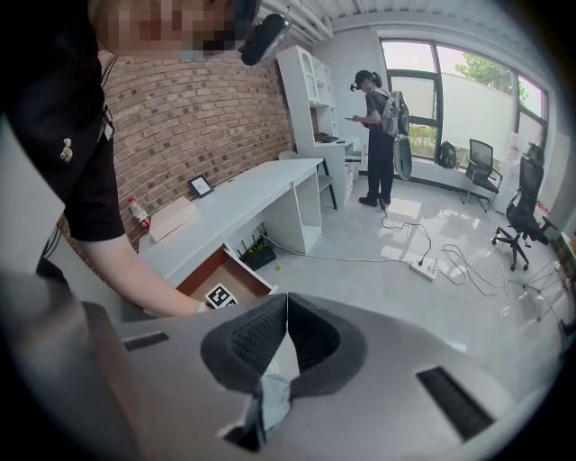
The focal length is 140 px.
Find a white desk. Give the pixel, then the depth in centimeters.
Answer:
[234, 203], 63.7 centimeters

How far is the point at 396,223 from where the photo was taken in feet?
4.40

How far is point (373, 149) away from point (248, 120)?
142.2 centimetres

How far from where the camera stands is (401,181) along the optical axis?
215.4 centimetres

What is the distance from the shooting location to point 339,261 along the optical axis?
114.6 cm

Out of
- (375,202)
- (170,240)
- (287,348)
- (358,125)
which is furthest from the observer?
(358,125)

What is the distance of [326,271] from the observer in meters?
1.10

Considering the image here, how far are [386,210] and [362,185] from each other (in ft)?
2.90

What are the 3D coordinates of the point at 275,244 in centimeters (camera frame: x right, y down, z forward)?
(-11.5, 17.6, 143.8)

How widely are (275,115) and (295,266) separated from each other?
5.479ft

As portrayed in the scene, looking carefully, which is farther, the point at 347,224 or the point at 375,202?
the point at 375,202

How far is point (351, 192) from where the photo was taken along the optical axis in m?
2.10

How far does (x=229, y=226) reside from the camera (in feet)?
1.60

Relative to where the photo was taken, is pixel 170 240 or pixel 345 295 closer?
pixel 170 240

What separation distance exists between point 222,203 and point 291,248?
0.85 m

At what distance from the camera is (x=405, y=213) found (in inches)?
56.59

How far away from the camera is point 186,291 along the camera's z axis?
48.9 centimetres

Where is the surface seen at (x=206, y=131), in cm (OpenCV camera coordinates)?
(-60.7, -73.7, 81.2)
